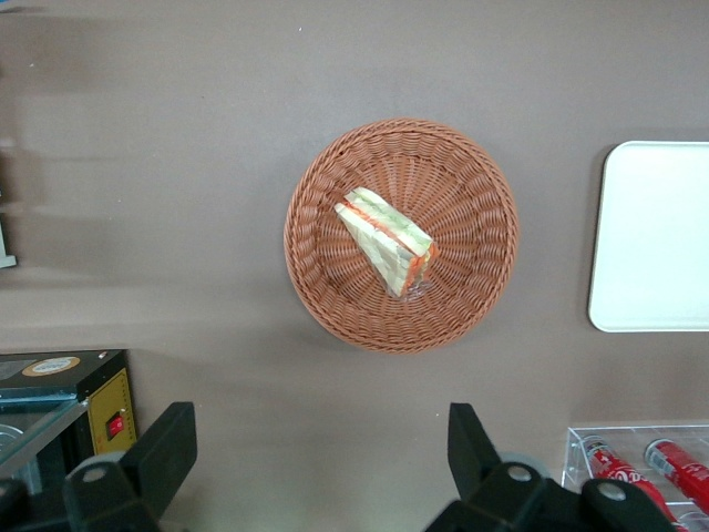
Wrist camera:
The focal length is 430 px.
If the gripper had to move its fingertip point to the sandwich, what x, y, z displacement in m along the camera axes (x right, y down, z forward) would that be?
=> (0.042, -0.089, 0.320)
